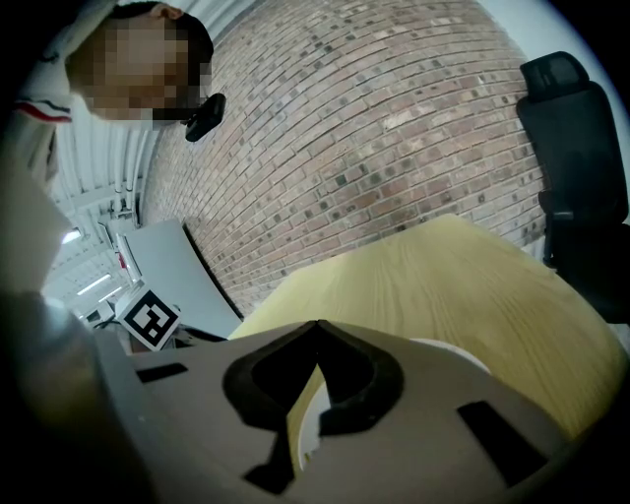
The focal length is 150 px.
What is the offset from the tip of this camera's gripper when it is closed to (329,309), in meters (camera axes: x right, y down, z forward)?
(0.030, 0.063, 0.153)

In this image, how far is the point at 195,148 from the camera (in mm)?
775

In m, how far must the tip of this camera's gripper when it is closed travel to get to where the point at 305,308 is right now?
0.21

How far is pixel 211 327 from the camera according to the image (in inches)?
40.30

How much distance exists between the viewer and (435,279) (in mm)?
182

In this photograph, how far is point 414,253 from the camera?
0.27 meters

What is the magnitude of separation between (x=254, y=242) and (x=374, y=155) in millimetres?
802

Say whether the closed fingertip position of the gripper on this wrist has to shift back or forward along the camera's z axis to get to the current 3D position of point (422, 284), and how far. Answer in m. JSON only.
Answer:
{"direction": "forward", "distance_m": 0.082}

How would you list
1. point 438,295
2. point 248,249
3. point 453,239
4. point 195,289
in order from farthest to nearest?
point 195,289, point 248,249, point 453,239, point 438,295

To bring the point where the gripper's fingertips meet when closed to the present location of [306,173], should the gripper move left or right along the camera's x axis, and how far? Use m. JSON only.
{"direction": "left", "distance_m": 0.039}

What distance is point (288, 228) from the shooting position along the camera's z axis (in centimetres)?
76.9

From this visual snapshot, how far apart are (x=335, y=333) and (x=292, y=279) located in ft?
1.54

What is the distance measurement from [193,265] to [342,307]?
1.40 meters

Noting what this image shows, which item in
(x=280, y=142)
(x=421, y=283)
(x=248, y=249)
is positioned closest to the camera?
(x=421, y=283)

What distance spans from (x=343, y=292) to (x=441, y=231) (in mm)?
268

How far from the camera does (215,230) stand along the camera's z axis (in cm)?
99.1

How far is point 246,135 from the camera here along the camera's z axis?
25.06 inches

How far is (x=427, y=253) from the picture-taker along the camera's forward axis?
0.813 feet

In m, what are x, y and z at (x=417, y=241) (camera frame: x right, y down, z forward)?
(0.237, -0.011, 0.308)

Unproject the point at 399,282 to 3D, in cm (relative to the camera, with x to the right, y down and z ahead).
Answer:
(13.9, 6.0, 22.7)

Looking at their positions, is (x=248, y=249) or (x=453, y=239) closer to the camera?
(x=453, y=239)

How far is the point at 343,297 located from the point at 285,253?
24.05 inches

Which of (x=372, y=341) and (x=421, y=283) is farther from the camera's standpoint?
(x=421, y=283)

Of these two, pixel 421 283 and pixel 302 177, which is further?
pixel 302 177

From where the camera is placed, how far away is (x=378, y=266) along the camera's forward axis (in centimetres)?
31.0

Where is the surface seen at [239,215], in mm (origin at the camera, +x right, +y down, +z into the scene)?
(-479, -196, 851)

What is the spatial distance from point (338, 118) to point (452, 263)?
0.64 meters
